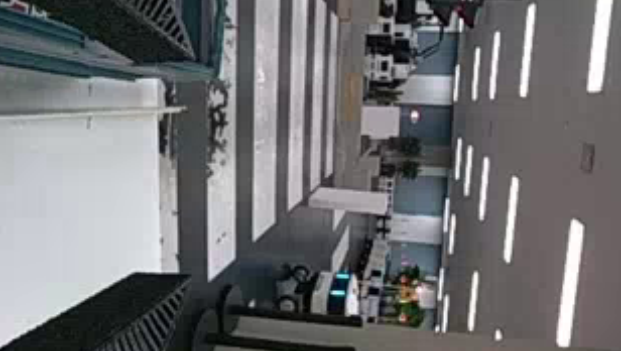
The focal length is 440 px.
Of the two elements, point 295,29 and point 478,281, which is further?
point 478,281

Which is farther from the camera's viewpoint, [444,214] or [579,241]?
[444,214]

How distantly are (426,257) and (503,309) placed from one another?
678.0cm

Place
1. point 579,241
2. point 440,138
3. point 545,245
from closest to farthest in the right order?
point 579,241 → point 545,245 → point 440,138

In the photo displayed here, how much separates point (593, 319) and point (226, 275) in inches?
114.23

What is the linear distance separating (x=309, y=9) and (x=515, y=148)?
3774 millimetres

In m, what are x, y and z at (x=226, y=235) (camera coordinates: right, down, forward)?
(-0.527, 0.380, 2.854)

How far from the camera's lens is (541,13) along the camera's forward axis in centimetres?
531.8

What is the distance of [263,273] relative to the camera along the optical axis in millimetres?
3616

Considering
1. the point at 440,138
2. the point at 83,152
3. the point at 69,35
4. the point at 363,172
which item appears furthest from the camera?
the point at 440,138

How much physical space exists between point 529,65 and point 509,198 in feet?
6.501

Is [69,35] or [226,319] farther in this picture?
[226,319]

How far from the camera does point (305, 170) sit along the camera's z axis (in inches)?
190.47

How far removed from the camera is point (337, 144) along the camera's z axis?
6.787 m

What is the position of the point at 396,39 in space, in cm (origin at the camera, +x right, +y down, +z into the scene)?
(185.5, -293.9, 925.2)

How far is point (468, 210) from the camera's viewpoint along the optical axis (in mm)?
9862

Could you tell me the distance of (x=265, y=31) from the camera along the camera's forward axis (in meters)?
3.252

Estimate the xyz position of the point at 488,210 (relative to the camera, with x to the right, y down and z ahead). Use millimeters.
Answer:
(3299, 653, 7846)

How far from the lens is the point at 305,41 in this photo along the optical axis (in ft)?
14.618

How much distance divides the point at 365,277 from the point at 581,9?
741.1 cm

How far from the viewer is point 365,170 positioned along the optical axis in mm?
8040

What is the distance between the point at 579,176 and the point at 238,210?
3.078 m

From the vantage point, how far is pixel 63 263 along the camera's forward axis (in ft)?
1.628
